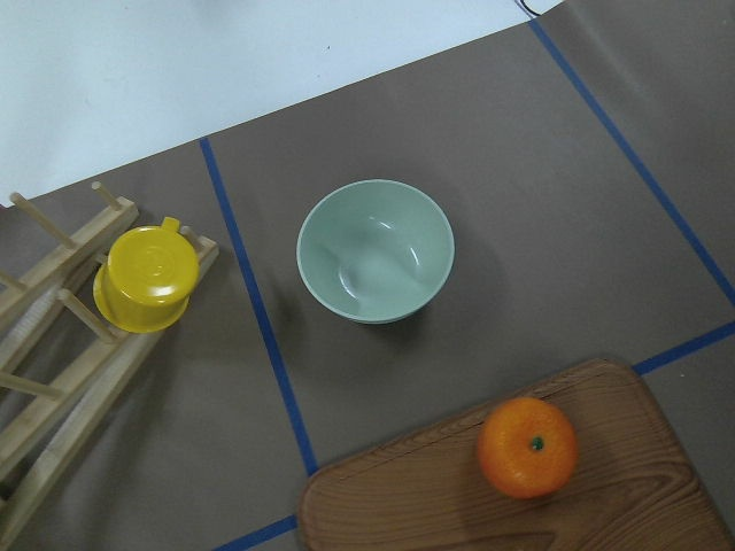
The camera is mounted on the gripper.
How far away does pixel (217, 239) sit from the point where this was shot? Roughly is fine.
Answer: Somewhere near 21 inches.
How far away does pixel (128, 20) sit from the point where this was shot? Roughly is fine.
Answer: Somewhere near 33 inches.
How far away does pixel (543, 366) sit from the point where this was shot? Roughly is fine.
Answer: Somewhere near 18 inches.
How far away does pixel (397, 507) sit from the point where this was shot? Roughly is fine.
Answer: Somewhere near 16 inches.
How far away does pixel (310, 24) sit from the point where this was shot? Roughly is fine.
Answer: Somewhere near 31 inches.
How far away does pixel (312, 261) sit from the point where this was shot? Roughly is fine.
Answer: Somewhere near 19 inches.
